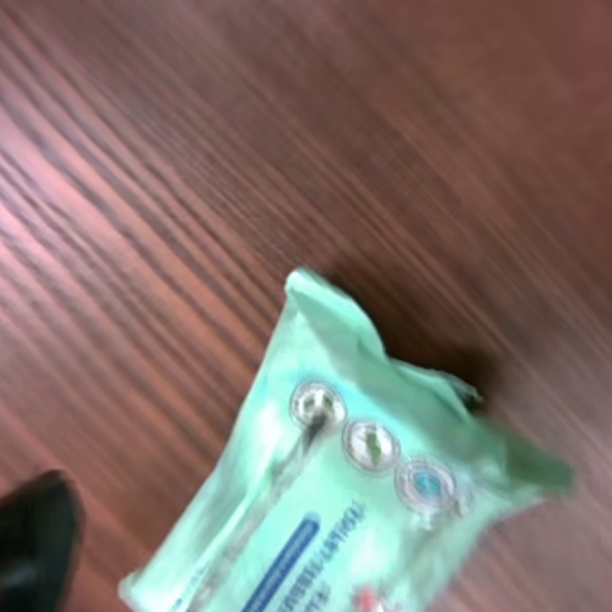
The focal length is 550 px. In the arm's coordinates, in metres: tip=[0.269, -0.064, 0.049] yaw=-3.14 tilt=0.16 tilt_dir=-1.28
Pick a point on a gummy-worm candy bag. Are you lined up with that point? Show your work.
Gummy-worm candy bag: at (357, 490)
Going straight down, the gripper lands at: (358, 403)
Offset right in the image ~ 0.000 m
Offset up in the image ~ -0.023 m
Image right, in the arm's axes = (cos(yaw), sin(yaw)) = (cos(-3.14), sin(-3.14)) = (-1.000, -0.002)
Image up, in the arm's axes = (-sin(yaw), cos(yaw)) = (0.002, -1.000)
Move = offset right * image right + offset up * image up = 0.000 * (-1.000, -0.002) + (-0.023) * (0.002, -1.000) = (0.000, 0.023) m
Goal = tip + move = (0.269, -0.064) + (0.000, 0.023) = (0.269, -0.041) m
Length of the move = sqrt(0.000**2 + 0.023**2) = 0.023 m
Lined up (within 0.02 m)? 0.023 >= 0.02, so no
